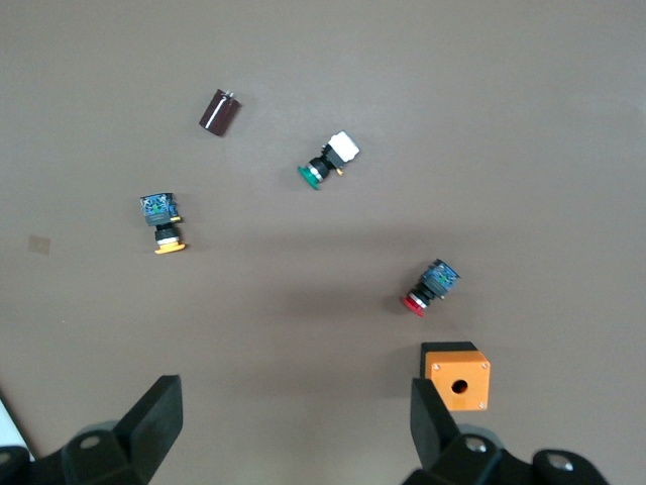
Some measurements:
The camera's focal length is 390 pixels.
(1) What's the camera depth reading for the spot at pixel (82, 71)?
Solution: 500 mm
(2) Estimate depth: the spot at pixel (389, 330).
Solution: 567 mm
(3) Depth estimate for the spot at pixel (154, 124), please.
Solution: 513 mm
(4) Tell me the distance between the camera and the spot at pixel (153, 253).
Solution: 547 mm
(5) Estimate the camera's range to the spot at pixel (306, 306).
Solution: 561 mm
(6) how far away is the spot at pixel (168, 186) from the camera in this shot
Solution: 529 mm
(7) Say how far the spot at pixel (154, 124) is from the spot at pixel (306, 306).
Solution: 320 mm
(8) depth from camera for the spot at pixel (264, 268)
Solution: 550 mm
